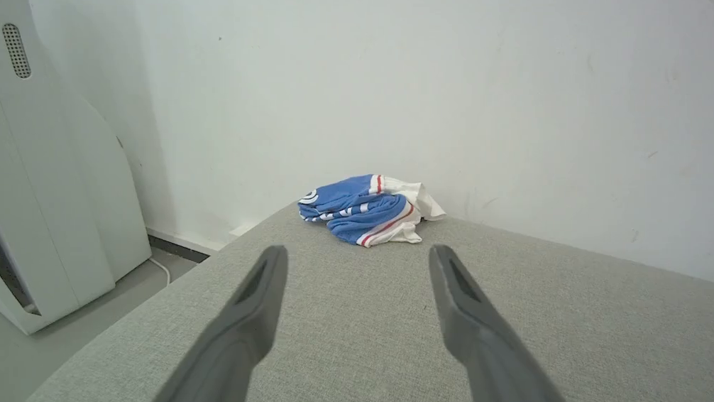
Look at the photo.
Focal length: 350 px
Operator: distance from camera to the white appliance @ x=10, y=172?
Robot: 25.0 in.
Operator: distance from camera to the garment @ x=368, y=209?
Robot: 16.9 in.
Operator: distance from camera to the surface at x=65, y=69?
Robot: 37.4 in.
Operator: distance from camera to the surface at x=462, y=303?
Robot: 3.2 in.
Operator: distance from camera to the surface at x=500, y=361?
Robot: 2.6 in.
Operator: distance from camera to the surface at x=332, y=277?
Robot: 14.3 in.
